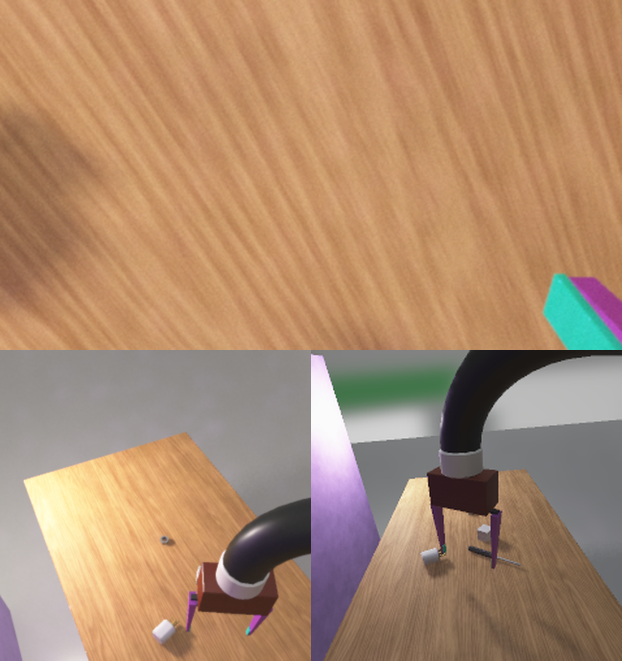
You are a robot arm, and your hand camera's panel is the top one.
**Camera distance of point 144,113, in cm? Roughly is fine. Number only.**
13

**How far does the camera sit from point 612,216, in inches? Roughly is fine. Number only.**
6

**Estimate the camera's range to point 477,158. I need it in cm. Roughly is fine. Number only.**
14

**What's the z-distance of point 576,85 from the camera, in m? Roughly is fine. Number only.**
0.14

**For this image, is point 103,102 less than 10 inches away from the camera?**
Yes

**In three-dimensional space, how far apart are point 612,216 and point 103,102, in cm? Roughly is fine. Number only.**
13

